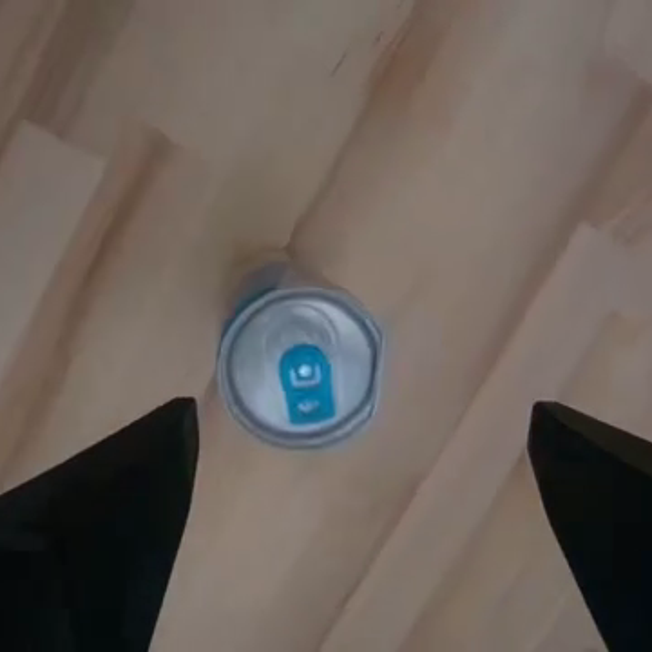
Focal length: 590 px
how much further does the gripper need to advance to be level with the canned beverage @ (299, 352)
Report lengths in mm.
64 millimeters.

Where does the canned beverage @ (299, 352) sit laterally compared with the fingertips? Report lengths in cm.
Left 1.8 centimeters.

